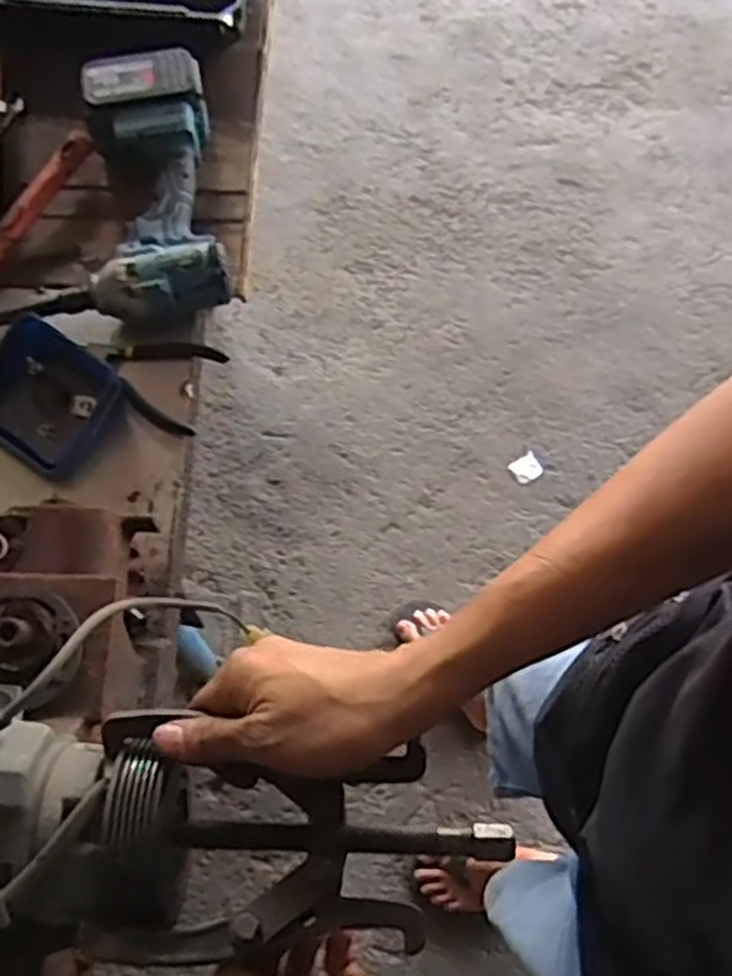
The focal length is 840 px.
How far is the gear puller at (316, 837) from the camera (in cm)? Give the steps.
Edge pixels: (113, 807), (514, 848)
Physical size ≈ 20.7 cm
Apparent size = √((514 − 113)² + (848 − 807)²) = 403 px
Depth = focal length × physical size / apparent size = 840 × 20.7 / 403 = 43.1 cm
